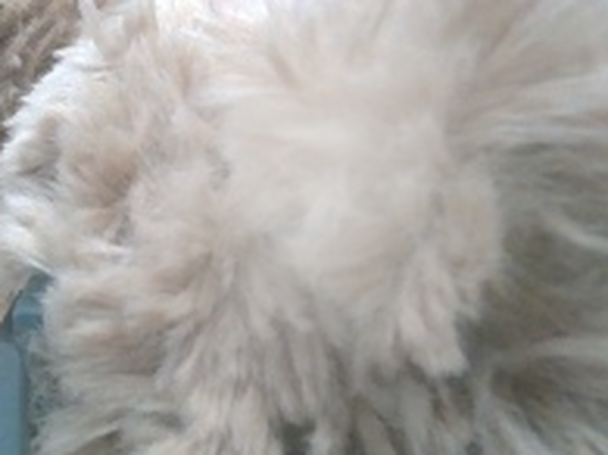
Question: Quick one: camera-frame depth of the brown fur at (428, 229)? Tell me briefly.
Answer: Approximately 6.4cm.

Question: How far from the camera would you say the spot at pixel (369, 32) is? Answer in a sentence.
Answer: Its depth is about 6.7cm.

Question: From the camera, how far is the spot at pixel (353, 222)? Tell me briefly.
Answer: 6.3cm from the camera.

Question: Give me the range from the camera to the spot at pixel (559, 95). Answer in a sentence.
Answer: It's about 6.3cm away.

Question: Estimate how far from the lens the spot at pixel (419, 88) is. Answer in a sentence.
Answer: I'd estimate 6.4cm.

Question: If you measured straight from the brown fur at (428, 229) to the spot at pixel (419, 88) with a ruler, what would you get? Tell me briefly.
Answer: 1.3cm

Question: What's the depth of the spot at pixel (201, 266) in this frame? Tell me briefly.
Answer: Around 6.7cm.

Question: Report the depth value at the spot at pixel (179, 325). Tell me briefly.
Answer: 6.6cm.

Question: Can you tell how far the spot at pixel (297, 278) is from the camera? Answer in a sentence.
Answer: It's 6.5cm away.

